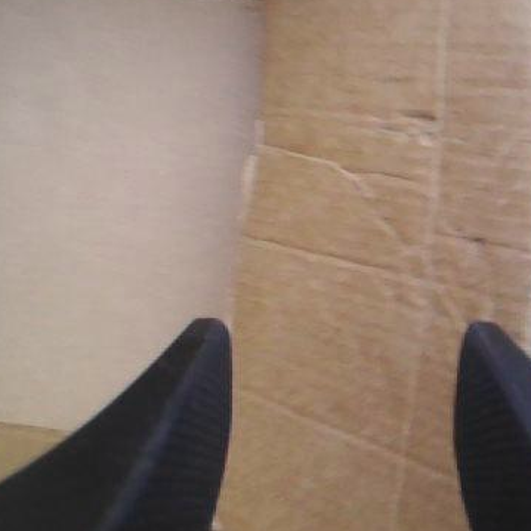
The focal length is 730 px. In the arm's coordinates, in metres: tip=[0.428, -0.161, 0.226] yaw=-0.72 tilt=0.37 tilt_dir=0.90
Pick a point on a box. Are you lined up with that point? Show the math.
Box: at (65, 142)
Going straight down, the gripper lands at: (344, 267)
Gap right in the image ≈ -0.107 m
Gap up in the image ≈ 0.046 m
Image right, in the arm's axes = (cos(yaw), sin(yaw)) = (cos(-0.72), sin(-0.72)) = (0.752, -0.659)
Image up, in the arm's axes = (-sin(yaw), cos(yaw)) = (0.659, 0.752)
Move = gap right · image right + gap up · image up = -0.107 · (0.752, -0.659) + 0.046 · (0.659, 0.752) = (-0.050, 0.105) m
Target = tip + move = (0.428, -0.161) + (-0.050, 0.105) = (0.378, -0.056) m
Length of the move = √((-0.050)² + 0.105²) = 0.116 m
Lined up (within 0.02 m)? 0.116 ≥ 0.02, so no
